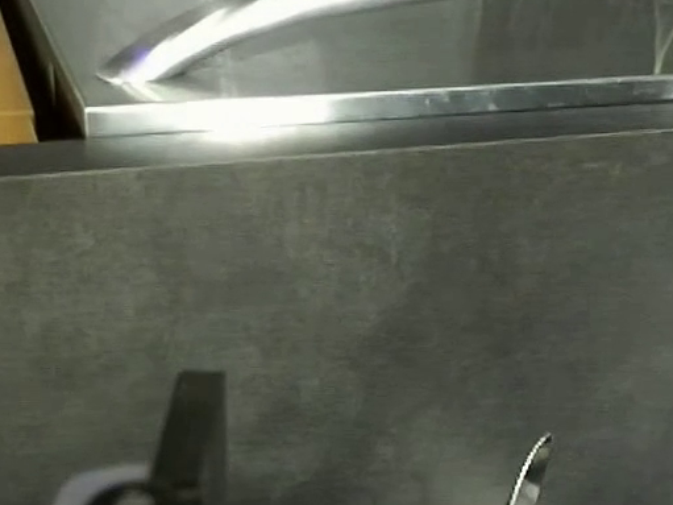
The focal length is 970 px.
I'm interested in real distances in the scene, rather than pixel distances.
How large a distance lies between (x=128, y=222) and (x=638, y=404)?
1.082ft

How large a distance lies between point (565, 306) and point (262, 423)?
0.576 ft

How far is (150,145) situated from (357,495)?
0.23 metres

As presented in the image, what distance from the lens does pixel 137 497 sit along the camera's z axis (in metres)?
0.11

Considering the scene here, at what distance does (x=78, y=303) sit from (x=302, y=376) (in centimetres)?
11.9

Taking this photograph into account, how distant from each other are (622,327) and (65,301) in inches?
12.10

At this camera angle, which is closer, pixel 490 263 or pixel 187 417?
pixel 187 417

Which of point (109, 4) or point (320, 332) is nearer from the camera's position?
point (320, 332)

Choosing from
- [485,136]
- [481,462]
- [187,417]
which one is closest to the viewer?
[187,417]

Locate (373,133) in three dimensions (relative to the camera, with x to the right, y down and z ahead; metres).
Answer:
(0.017, -0.055, 0.455)

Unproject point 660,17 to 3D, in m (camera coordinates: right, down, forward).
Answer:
(0.210, -0.151, 0.640)

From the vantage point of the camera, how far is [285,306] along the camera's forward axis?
0.46 m

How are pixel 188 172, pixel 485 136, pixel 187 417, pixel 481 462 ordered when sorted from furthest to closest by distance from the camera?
1. pixel 481 462
2. pixel 485 136
3. pixel 188 172
4. pixel 187 417

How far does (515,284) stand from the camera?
1.653 ft

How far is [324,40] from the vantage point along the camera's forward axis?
534 millimetres

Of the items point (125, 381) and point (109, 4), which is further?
point (109, 4)

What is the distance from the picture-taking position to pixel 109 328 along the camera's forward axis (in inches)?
16.83

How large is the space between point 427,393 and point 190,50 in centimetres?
21.4

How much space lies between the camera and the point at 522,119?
0.49 metres

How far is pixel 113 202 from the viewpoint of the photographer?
0.40m

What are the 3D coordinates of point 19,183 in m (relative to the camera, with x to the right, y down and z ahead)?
(-0.128, -0.027, 0.388)

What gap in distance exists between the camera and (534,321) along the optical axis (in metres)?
0.52

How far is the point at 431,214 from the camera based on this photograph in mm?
466
